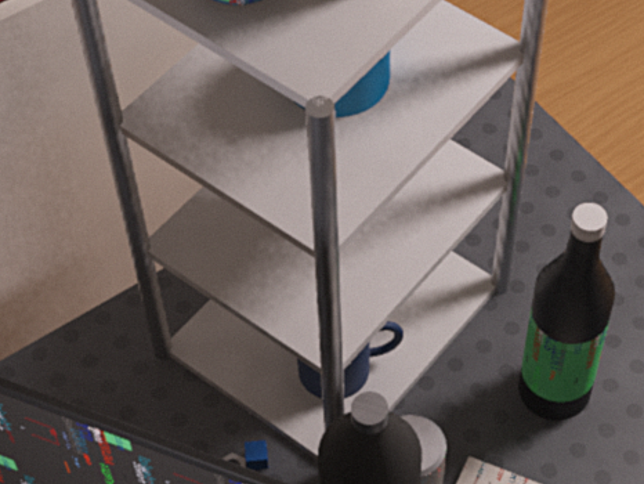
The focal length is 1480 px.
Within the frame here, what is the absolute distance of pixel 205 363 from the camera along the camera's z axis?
1.547 meters

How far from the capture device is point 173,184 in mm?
1802

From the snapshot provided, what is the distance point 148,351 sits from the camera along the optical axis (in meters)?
1.570

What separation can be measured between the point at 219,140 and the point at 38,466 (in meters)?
0.307

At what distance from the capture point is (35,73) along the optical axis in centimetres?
153.4

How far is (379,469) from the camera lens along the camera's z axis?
1.193 meters

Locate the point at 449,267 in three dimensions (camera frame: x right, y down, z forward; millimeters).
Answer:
(140, 28, 1609)

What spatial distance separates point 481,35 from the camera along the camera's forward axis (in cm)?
131.0

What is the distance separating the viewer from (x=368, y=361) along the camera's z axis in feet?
4.941

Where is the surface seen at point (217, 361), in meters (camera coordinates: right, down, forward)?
(-0.109, 0.125, 1.548)

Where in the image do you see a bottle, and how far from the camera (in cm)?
(568,322), 135.7 cm

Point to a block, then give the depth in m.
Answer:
[256,455], 1.470 m

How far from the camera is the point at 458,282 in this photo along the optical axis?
159.7 cm

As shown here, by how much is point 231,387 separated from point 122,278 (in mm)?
393
